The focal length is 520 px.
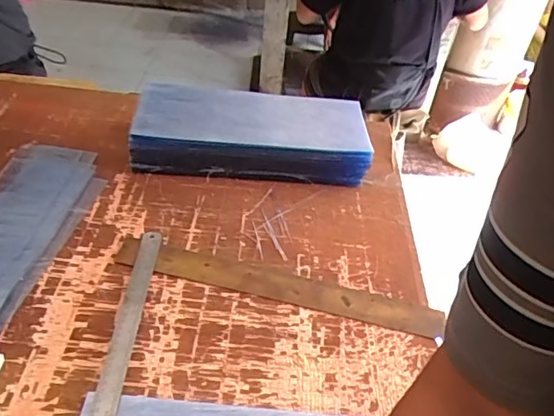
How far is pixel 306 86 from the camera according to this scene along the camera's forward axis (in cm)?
171.2

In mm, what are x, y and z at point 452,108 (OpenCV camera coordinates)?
(852, -485, 2520)

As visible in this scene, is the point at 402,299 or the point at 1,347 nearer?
the point at 1,347

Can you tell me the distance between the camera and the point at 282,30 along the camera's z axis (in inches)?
84.95

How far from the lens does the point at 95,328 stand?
0.610m

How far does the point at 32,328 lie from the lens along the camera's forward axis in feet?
1.964

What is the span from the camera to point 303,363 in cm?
60.8

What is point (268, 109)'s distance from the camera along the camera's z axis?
34.23 inches

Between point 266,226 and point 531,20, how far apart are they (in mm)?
2292

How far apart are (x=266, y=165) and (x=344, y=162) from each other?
0.125 m

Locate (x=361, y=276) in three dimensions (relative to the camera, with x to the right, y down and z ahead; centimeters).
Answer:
(11.7, 9.5, 71.9)

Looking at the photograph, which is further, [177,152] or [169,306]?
[177,152]

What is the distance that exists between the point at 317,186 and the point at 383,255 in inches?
6.59

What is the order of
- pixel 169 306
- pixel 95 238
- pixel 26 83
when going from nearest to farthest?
pixel 169 306
pixel 95 238
pixel 26 83

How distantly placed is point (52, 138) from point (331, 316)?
1.873ft

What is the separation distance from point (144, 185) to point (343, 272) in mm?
340

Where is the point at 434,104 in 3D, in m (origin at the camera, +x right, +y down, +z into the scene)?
(0.745, -0.487, 2.450)

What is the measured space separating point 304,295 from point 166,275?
0.597ft

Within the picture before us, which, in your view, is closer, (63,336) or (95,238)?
(63,336)

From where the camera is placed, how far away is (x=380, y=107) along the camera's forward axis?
1562mm

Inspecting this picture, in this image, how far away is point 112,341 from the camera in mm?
583

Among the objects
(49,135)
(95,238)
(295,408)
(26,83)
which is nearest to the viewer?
(295,408)

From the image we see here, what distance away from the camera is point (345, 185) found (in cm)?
85.8
